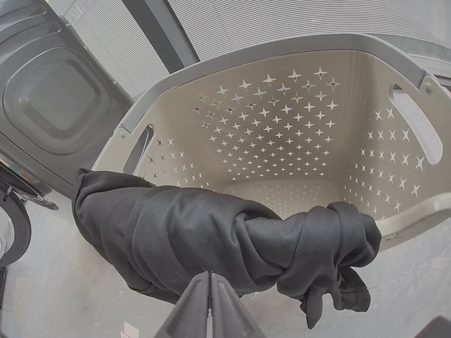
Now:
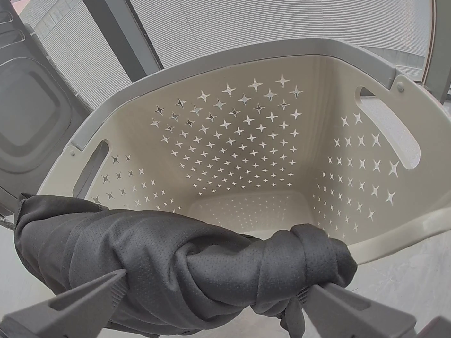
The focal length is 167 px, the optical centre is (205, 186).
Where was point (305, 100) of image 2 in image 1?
[341, 92]
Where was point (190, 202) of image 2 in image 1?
[224, 186]
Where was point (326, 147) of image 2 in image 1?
[360, 139]
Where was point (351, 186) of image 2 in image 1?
[382, 178]
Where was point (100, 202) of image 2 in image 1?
[149, 180]
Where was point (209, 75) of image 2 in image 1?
[250, 66]
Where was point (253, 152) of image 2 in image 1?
[289, 140]
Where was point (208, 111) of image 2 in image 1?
[248, 99]
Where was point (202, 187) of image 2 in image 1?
[236, 172]
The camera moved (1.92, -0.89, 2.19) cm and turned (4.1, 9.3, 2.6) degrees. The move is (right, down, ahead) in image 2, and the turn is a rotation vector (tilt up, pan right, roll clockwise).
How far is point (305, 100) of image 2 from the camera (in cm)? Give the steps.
In image 1: (341, 92)
Lens distortion: too large to triangulate
Depth ≈ 21.5 cm
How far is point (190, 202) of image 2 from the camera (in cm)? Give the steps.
In image 1: (224, 186)
Lens distortion: small
Without the rotation = (224, 186) rotated by (-4.1, -9.3, -2.6) degrees = (197, 198)
Parallax in x = 197 − 190 = 7 px, too small to triangulate
Depth ≈ 48.1 cm
